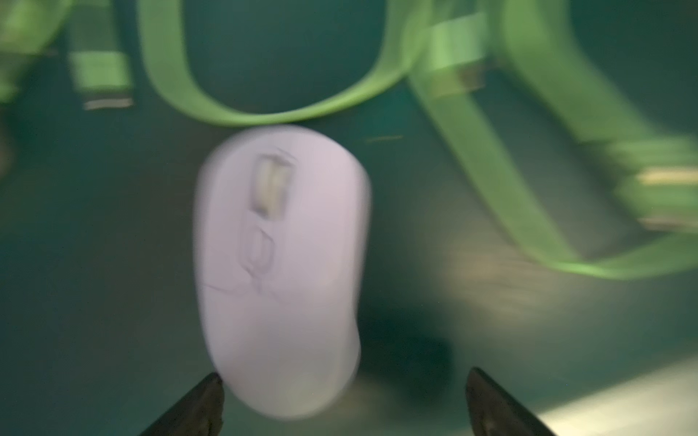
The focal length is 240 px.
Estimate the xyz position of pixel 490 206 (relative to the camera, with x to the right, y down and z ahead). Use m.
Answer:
(0.061, -0.012, 0.101)

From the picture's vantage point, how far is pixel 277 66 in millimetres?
105

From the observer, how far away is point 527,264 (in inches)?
4.01

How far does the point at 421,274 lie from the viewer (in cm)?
10.7

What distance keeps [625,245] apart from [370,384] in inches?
4.67

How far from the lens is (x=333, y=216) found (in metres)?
0.10

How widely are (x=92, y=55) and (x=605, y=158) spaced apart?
0.728ft

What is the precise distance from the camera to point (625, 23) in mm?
89

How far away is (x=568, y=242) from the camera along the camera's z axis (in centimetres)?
9.9

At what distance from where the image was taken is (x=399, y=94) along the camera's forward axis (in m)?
0.10

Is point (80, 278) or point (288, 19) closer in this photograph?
point (288, 19)

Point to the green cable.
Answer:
[265, 117]

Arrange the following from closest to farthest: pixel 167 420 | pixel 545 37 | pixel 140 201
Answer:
pixel 167 420, pixel 545 37, pixel 140 201

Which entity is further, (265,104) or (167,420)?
(265,104)

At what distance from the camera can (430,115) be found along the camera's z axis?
0.328ft

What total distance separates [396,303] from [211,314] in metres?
0.08

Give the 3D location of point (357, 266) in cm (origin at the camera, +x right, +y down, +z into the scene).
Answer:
(0.6, 1.2, 10.9)

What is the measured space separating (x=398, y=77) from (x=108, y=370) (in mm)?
199
